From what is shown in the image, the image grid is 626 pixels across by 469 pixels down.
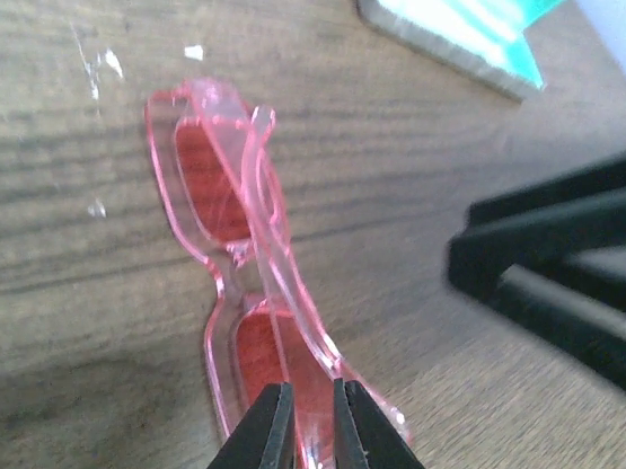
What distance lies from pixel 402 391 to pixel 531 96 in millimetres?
276

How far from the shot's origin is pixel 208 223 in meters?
0.157

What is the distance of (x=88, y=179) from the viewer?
0.465ft

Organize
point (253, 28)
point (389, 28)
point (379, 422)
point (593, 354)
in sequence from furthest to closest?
point (389, 28) > point (253, 28) > point (593, 354) > point (379, 422)

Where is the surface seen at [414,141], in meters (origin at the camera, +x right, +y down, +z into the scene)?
(0.056, -0.051, 0.246)

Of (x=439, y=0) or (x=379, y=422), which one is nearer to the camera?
(x=379, y=422)

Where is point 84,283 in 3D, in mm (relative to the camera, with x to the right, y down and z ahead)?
(-66, 14, 127)

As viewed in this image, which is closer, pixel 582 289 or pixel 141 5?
pixel 582 289

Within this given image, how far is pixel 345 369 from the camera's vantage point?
0.157 m

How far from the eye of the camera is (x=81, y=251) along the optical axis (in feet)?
0.428

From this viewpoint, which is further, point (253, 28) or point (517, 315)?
point (253, 28)

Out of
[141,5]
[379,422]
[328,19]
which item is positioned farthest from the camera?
[328,19]

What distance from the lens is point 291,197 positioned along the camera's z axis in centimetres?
18.2

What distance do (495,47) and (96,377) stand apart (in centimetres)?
35.0

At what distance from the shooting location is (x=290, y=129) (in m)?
0.200

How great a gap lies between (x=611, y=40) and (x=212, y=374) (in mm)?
695

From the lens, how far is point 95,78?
6.30 inches

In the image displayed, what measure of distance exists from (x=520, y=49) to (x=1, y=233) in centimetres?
37.0

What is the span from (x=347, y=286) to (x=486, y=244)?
2.97 inches

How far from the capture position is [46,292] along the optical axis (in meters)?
0.121

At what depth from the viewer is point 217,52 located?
19.8 centimetres

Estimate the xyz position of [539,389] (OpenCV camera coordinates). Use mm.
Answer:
(108, 74, 207)

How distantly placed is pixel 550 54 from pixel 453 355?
37.5 centimetres
